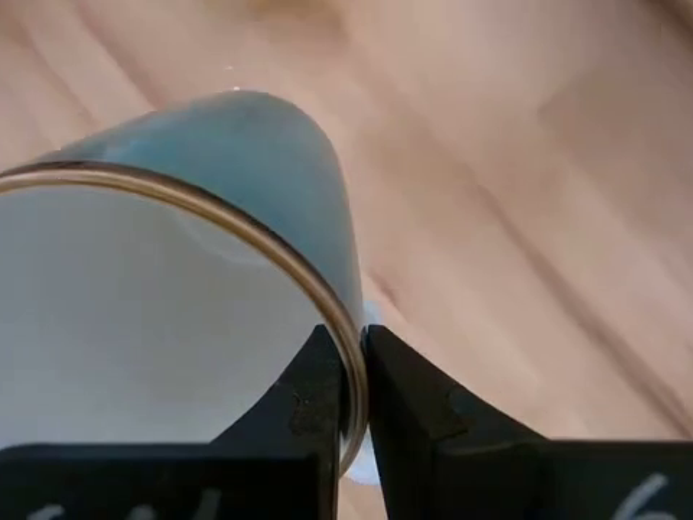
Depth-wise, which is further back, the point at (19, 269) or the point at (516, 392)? the point at (516, 392)
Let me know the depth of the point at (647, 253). 10.7 inches
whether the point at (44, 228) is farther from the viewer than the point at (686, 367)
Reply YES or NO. NO
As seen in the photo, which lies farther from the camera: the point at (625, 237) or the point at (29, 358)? the point at (625, 237)
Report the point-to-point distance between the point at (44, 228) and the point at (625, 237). 11.1 inches
